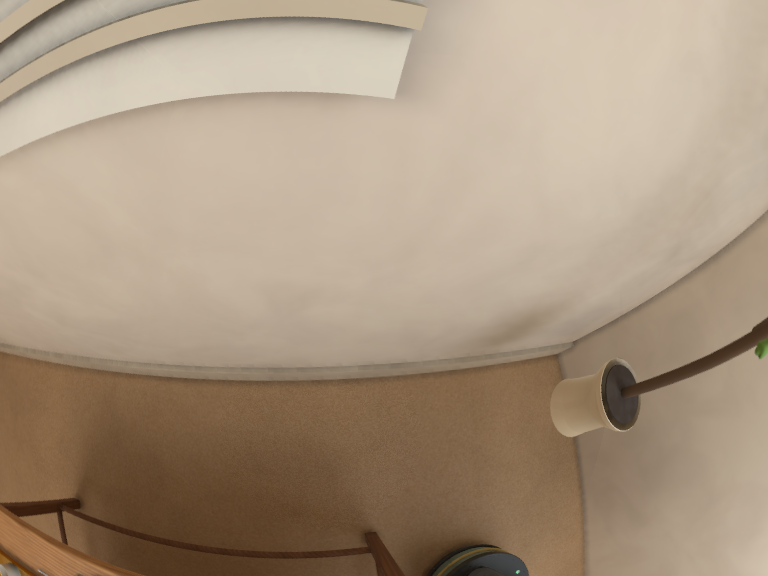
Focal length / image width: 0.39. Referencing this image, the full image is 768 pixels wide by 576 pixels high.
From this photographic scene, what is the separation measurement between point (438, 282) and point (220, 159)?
52.0 centimetres

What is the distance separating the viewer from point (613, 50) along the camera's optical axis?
0.196m

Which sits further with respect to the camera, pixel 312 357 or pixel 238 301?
pixel 312 357

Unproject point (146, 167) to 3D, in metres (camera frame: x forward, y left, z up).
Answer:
(0.286, 0.313, 0.159)

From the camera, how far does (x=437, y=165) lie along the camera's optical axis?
0.373 m

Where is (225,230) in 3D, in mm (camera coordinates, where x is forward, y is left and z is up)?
(432, 255, 93)

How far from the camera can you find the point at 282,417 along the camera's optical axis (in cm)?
134.7

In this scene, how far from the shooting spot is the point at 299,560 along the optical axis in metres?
1.003

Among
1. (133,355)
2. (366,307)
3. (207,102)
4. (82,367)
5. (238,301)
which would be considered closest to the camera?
(207,102)

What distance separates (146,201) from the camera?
0.336 m

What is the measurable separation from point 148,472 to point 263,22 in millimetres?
1840

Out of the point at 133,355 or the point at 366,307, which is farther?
the point at 133,355

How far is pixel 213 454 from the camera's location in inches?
46.08

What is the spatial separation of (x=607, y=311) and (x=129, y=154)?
5.606 ft

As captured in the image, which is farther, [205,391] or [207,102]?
[205,391]

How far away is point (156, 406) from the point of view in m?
1.192

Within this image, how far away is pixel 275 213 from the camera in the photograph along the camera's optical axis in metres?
0.419

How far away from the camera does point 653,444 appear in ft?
3.206

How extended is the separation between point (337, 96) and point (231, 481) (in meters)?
1.599

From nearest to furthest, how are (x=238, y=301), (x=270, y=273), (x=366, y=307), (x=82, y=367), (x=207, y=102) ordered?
(x=207, y=102) → (x=270, y=273) → (x=238, y=301) → (x=366, y=307) → (x=82, y=367)

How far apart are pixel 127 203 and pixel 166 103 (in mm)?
200

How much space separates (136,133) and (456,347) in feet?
4.249

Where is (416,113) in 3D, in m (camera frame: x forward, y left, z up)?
(0.298, -0.037, 0.196)
